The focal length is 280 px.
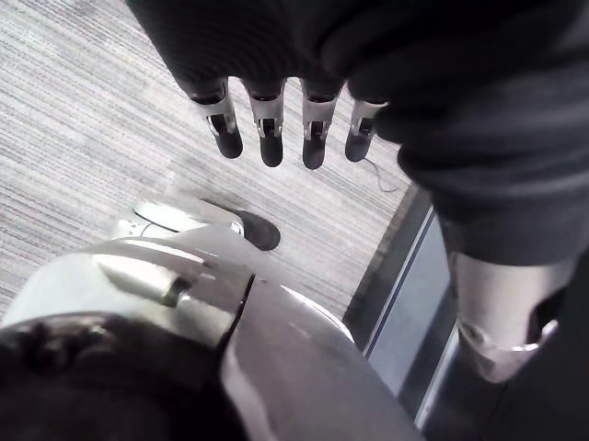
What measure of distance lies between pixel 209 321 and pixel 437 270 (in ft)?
1.74

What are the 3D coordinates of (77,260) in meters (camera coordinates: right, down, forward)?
(-0.096, 0.013, 0.119)

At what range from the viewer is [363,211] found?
60.2 cm

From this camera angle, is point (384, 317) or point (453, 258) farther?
point (384, 317)

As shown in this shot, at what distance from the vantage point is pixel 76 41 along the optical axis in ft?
1.55

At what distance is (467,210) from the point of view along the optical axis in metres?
0.06

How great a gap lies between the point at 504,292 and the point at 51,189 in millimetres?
634

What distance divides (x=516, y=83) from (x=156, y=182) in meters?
0.56

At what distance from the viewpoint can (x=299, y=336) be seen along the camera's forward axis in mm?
112

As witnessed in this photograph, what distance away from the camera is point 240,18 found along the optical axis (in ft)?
0.22

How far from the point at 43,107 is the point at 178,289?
0.58m

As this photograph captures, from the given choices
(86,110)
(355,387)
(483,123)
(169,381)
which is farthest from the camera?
(86,110)

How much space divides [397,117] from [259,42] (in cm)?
4.2

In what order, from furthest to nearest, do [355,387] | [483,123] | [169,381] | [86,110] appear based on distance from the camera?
[86,110], [355,387], [169,381], [483,123]

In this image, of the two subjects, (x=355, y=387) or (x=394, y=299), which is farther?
(x=394, y=299)

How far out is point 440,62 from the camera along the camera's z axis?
0.159 ft

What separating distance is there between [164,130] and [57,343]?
1.693ft

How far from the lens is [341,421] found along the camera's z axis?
8.8 cm

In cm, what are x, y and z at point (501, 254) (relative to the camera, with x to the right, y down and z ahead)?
(4.6, 0.6, 6.7)

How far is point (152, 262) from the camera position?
120 millimetres

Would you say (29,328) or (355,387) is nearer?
(29,328)

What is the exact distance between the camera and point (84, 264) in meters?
0.12

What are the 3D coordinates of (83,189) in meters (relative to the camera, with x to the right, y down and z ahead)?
(-0.384, -0.068, 0.487)
